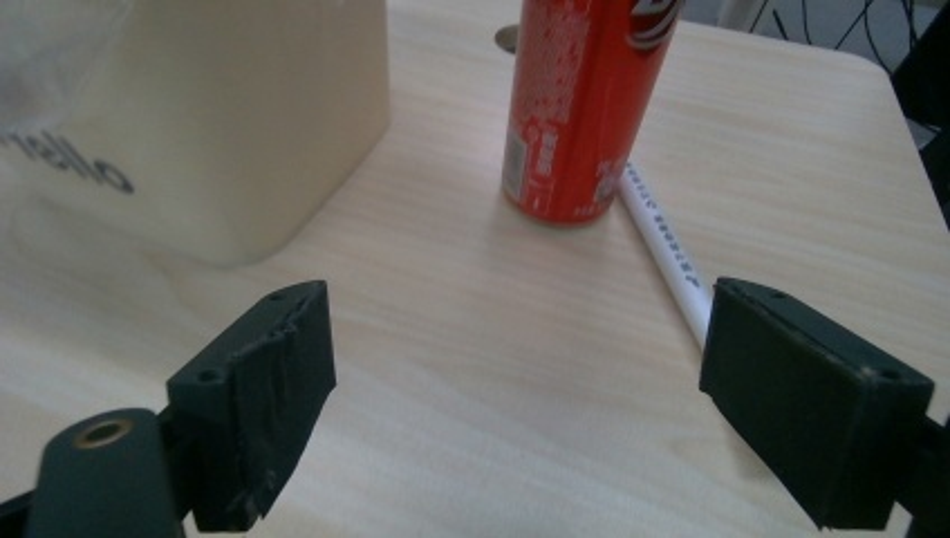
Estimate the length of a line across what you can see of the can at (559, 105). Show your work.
Actual size ≈ 5.2 cm
Endpoints: (513, 100), (642, 115)
Size in the image = √((642 - 513)² + (115 - 100)²) = 130 px
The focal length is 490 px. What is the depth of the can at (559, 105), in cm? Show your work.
Distance = focal length × actual size / size in the image = 490 × 5.2 / 130 = 19.6 cm
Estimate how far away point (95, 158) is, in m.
0.171
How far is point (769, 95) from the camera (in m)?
0.323
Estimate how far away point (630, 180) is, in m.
0.244
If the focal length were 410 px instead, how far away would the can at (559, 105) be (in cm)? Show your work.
Distance = focal length × actual size / size in the image = 410 × 5.2 / 130 = 16.4 cm
